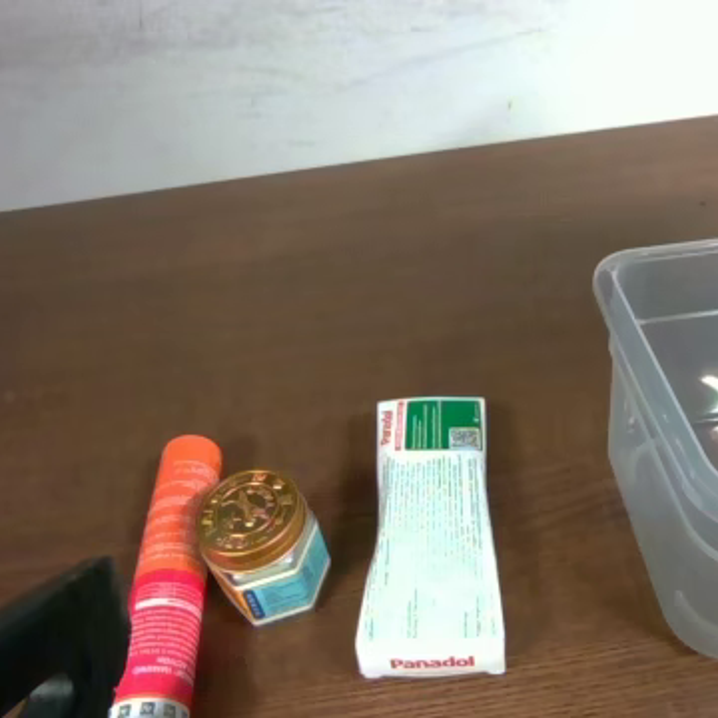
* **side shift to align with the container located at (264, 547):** Left 6 centimeters.
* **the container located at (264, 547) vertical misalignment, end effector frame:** Down 9 centimeters.
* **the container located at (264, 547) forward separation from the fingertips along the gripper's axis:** 11 centimeters.
